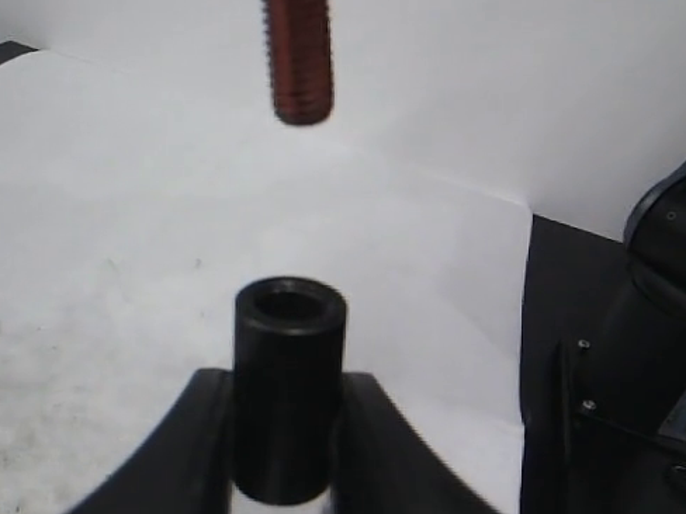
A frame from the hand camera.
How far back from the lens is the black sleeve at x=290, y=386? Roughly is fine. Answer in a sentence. Its depth is about 106 mm.
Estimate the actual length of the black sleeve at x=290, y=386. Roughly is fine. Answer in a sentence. It's 38 mm long.
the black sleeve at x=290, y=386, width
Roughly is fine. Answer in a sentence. That'd be about 18 mm.
